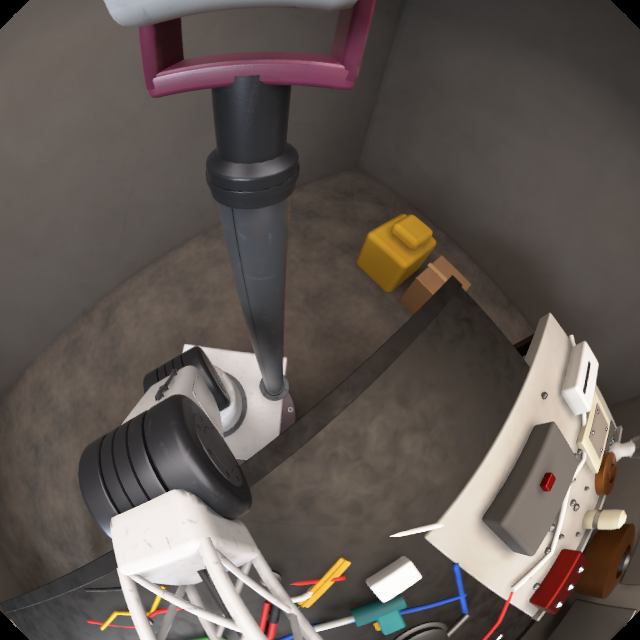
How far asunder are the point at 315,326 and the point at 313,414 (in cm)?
105.9

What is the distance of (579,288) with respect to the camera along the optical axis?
1347mm

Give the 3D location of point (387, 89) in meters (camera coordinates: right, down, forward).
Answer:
(0.603, -2.058, 1.627)

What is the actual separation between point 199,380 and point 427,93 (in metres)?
2.44

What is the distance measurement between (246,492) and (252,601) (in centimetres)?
54.6

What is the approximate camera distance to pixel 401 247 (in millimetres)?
1565

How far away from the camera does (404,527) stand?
1.595ft

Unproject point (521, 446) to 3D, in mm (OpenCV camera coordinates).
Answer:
(654, 410, 596)

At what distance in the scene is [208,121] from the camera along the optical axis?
44.49 inches

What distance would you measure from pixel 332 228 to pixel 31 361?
2.78m

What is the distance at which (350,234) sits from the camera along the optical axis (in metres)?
2.03

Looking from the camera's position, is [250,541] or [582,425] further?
[582,425]

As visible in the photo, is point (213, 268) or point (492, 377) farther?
point (213, 268)

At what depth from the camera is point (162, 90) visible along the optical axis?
0.229 feet

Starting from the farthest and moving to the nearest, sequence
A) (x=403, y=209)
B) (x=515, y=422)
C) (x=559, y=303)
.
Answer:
(x=403, y=209), (x=559, y=303), (x=515, y=422)

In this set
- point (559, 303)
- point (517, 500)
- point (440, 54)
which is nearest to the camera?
point (517, 500)

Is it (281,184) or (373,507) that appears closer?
(281,184)

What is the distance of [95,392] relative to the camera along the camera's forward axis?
1.21m

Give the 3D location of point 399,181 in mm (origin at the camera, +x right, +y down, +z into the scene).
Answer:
(790, -1377, 2258)

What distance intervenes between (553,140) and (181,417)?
89.23 inches

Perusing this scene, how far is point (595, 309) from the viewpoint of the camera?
1274 mm

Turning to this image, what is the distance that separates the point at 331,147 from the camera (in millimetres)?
2026

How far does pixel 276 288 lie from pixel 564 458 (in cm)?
99.0
